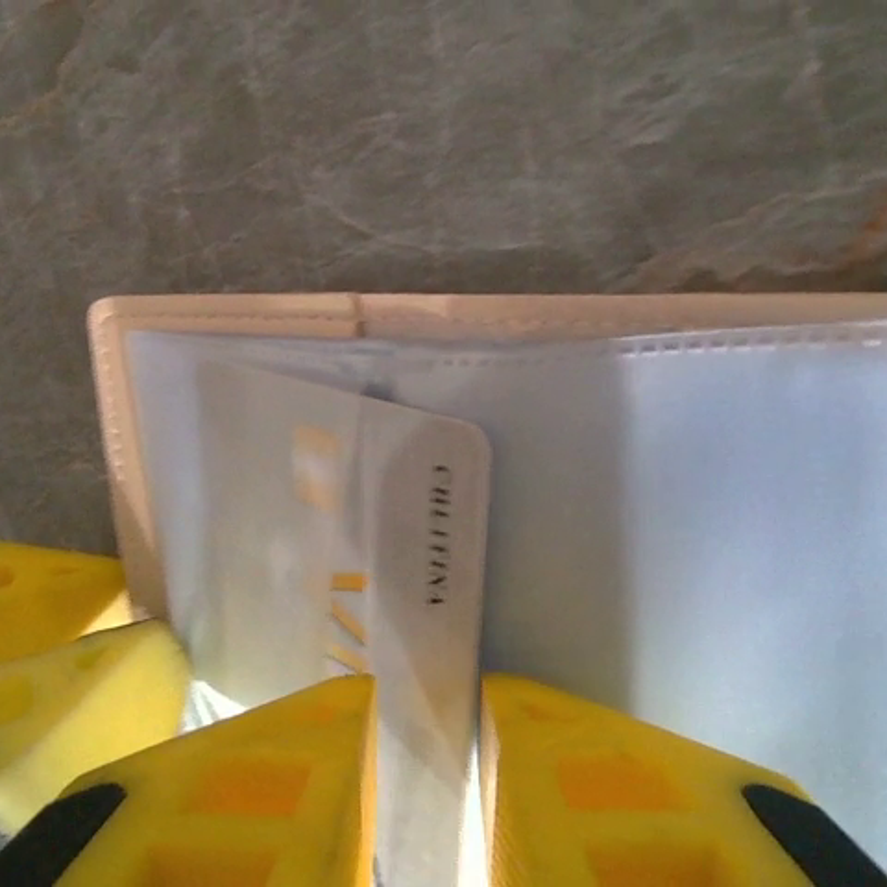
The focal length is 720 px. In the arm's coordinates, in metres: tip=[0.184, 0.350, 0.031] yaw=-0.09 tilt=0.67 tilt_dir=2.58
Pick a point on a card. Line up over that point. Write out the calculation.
Card: pixel (387, 536)
Spot straight below the gripper: (447, 697)
Offset right in the image ≈ -0.009 m
Offset up in the image ≈ 0.021 m
Image right, in the arm's axes = (cos(yaw), sin(yaw)) = (cos(-0.09), sin(-0.09)) = (0.996, -0.090)
Image up, in the arm's axes = (-sin(yaw), cos(yaw)) = (0.090, 0.996)
Move = offset right × image right + offset up × image up = -0.009 × (0.996, -0.090) + 0.021 × (0.090, 0.996) = (-0.007, 0.022) m
Goal = tip + move = (0.184, 0.350) + (-0.007, 0.022) = (0.177, 0.372) m
Length of the move = √((-0.007)² + 0.022²) = 0.023 m
Lined up before the move (within 0.02 m)? 0.023 ≥ 0.02, so no
